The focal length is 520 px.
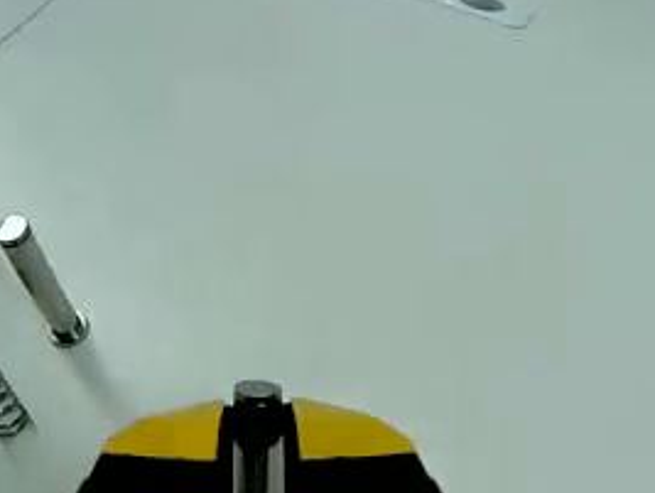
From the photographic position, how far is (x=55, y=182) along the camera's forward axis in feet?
0.780

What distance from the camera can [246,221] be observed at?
0.224 meters

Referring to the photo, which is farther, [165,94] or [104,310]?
[165,94]

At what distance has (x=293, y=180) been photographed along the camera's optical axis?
0.798 feet

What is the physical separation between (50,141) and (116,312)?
13.5 cm

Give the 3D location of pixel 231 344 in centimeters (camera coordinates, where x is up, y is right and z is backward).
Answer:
(-3.6, -3.4, -18.3)

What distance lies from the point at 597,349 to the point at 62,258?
223 millimetres

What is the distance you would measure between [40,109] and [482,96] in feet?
0.914

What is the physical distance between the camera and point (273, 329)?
0.616 ft

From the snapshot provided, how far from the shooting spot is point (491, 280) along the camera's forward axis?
204mm

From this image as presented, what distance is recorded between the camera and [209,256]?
0.691 ft

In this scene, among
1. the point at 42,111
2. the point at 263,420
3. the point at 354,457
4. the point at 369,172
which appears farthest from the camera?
the point at 42,111

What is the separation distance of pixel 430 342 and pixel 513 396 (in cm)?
3.7

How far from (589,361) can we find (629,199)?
105 mm

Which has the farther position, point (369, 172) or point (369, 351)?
point (369, 172)

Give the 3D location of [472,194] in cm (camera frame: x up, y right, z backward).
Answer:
(2.3, 6.9, -23.8)

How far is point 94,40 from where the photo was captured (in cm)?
34.9

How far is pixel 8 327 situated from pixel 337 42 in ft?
0.903

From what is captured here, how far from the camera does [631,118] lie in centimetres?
28.8

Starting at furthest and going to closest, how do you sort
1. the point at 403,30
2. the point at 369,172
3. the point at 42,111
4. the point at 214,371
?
the point at 403,30, the point at 42,111, the point at 369,172, the point at 214,371

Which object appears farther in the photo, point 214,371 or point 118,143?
point 118,143

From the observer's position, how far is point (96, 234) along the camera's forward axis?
0.708 feet

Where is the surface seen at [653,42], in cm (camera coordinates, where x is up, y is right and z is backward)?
(16.5, 30.1, -37.4)
